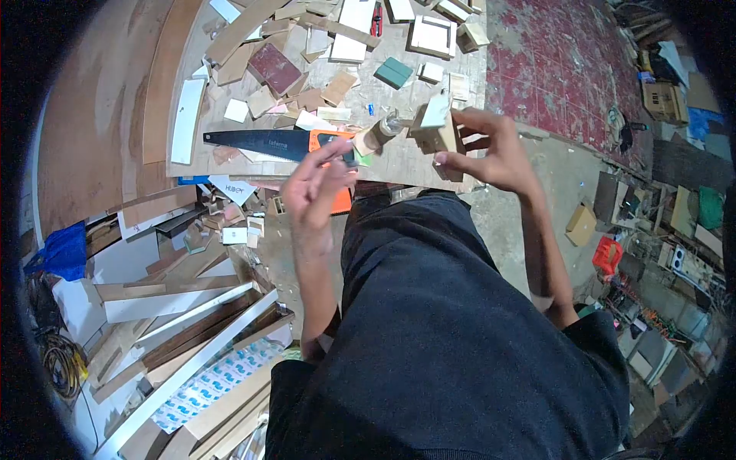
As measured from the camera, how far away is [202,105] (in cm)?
53.7

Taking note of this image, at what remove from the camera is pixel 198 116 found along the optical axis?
1.768ft

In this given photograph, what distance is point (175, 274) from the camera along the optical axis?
0.998 metres

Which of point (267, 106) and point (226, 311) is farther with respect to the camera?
point (226, 311)

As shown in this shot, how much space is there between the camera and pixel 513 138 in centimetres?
22.6

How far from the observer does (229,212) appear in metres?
1.361

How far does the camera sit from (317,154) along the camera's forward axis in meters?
0.254

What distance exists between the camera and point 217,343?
3.618ft

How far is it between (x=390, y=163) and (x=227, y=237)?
128.1cm

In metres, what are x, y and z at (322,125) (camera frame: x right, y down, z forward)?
(-0.167, -0.321, 0.603)

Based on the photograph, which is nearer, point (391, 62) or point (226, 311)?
point (391, 62)

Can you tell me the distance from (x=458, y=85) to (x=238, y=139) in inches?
28.07

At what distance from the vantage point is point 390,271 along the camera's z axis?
34.2 cm

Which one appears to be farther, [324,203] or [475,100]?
[475,100]

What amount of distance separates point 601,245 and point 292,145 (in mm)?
2873

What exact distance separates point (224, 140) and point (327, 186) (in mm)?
648

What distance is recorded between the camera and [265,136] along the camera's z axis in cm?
60.7

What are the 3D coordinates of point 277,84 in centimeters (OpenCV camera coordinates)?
(-29.6, -43.7, 52.1)

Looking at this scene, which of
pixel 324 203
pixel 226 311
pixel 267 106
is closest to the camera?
pixel 324 203

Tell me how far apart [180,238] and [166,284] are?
0.383 meters

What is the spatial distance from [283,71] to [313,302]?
631 millimetres

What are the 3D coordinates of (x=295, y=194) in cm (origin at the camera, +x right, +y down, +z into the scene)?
(-9.7, -4.9, 25.2)

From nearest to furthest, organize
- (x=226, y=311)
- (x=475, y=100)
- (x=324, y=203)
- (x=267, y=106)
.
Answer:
(x=324, y=203), (x=267, y=106), (x=475, y=100), (x=226, y=311)
